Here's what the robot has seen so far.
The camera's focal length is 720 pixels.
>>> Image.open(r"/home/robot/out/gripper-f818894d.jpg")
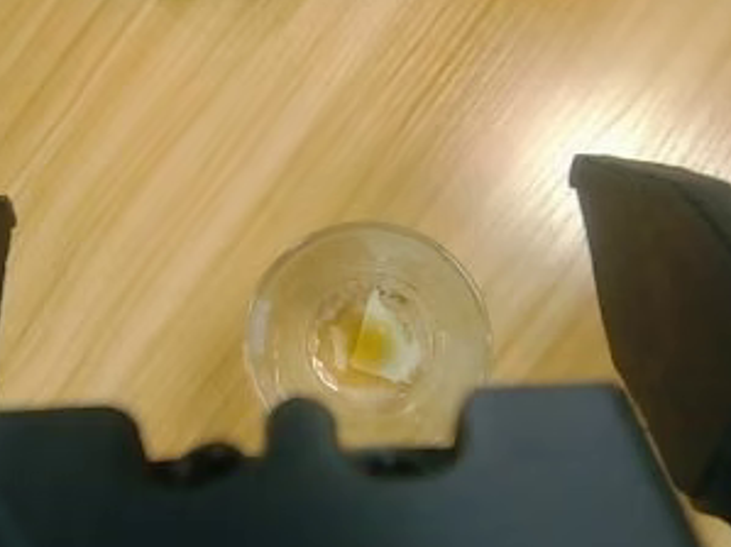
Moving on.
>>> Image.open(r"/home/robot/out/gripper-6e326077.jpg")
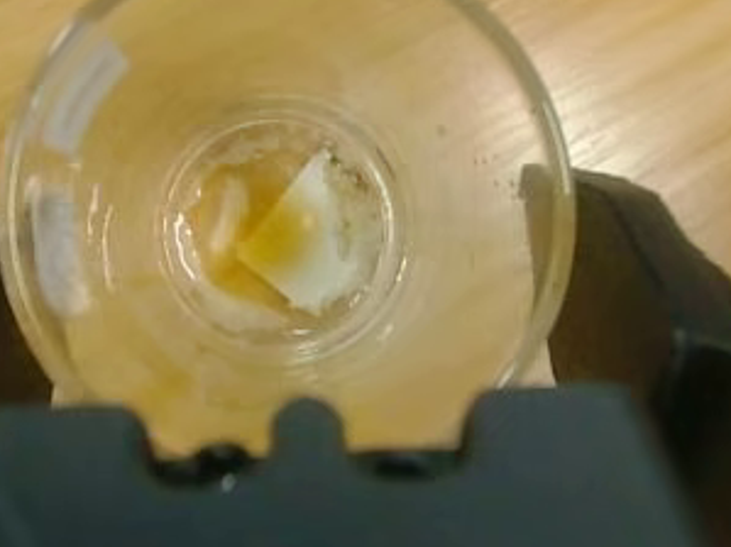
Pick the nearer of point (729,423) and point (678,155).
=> point (729,423)
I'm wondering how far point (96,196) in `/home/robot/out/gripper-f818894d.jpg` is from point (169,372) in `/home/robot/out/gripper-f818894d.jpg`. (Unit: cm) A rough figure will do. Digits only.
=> 8
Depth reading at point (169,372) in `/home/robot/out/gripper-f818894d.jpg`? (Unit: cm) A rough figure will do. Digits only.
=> 29
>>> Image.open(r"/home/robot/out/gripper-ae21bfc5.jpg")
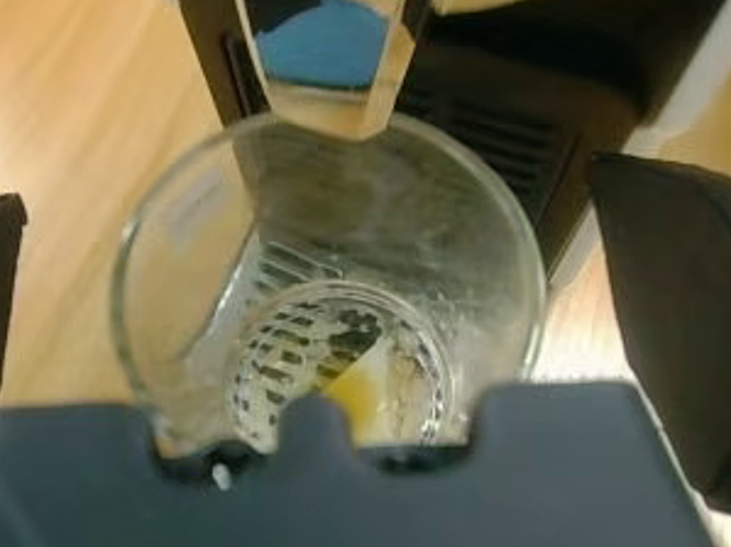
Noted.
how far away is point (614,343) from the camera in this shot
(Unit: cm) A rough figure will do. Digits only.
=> 23
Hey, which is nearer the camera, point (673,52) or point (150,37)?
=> point (673,52)
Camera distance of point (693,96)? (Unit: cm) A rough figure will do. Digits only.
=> 12
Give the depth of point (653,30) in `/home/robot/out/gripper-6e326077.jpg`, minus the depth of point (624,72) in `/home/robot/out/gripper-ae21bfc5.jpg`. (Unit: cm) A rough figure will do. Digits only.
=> 7
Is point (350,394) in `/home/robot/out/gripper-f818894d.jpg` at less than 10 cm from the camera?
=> no
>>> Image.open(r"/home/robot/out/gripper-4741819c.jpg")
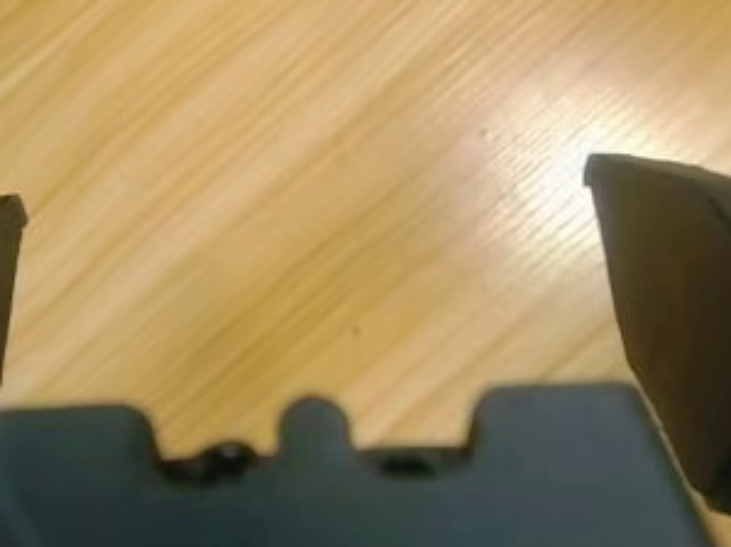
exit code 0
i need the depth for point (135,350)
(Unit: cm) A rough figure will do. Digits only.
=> 25
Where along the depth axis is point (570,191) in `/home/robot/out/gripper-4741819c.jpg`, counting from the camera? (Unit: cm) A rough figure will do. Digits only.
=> 27
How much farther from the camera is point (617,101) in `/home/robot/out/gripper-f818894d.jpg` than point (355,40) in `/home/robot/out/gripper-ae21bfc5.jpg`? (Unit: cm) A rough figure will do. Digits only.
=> 21
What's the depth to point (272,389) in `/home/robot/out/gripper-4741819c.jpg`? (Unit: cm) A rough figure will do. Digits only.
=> 25
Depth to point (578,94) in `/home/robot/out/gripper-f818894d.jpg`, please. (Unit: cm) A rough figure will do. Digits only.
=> 30
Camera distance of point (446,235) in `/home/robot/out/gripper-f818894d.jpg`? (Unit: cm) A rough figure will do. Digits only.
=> 29
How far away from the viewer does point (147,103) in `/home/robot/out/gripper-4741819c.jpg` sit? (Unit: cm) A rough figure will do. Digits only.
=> 25
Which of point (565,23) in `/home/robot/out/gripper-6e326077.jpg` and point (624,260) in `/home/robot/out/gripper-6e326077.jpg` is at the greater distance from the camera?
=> point (565,23) in `/home/robot/out/gripper-6e326077.jpg`
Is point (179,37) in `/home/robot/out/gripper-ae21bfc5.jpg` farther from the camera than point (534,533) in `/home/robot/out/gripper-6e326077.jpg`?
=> yes
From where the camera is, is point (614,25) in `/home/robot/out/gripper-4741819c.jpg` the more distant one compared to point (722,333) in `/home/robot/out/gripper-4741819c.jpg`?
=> yes
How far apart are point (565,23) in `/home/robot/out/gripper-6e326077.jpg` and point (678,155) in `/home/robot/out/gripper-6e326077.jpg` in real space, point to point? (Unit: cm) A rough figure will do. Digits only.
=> 4
